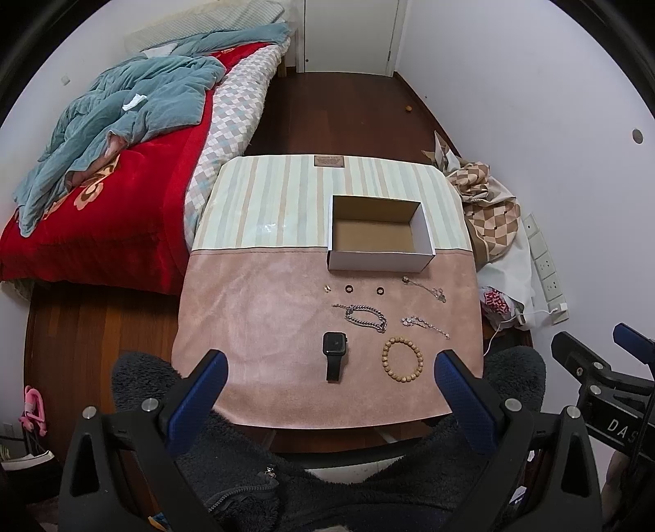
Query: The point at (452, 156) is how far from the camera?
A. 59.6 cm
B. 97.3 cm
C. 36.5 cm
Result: B
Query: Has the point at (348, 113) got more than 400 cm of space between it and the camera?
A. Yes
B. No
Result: B
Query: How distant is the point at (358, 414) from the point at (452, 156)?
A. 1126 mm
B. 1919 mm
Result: A
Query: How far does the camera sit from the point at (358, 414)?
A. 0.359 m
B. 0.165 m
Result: A
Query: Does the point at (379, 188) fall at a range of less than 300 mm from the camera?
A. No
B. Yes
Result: A
